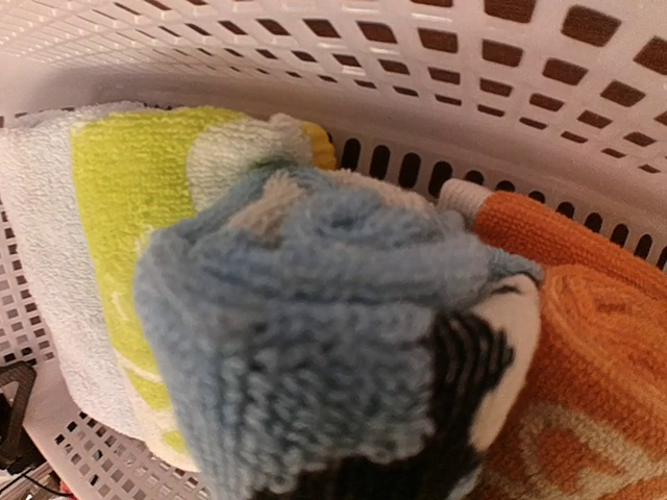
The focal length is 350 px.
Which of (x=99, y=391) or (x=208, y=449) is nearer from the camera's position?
(x=208, y=449)

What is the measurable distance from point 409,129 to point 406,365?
7.9 cm

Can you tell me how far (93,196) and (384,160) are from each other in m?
0.087

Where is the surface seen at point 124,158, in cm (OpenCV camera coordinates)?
(-5.0, -2.1, 7.0)

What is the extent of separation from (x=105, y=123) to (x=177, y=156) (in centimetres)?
2.6

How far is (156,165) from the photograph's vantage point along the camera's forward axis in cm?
6.9

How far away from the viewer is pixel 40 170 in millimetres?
96

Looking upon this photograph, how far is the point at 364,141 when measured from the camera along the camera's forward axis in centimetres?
11.0

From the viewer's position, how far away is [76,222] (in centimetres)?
10.0

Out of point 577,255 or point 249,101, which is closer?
point 577,255

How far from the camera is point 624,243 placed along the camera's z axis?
84 mm

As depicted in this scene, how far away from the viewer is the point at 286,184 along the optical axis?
6.7cm

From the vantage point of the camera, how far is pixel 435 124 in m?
0.099

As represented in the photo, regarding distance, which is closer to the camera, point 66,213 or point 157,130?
point 157,130

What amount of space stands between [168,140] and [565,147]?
103 millimetres

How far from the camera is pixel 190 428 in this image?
0.158 feet

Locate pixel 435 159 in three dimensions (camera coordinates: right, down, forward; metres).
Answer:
(0.029, -0.027, 0.102)

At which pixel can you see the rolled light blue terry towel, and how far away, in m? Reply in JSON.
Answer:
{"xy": [313, 344], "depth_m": 0.047}
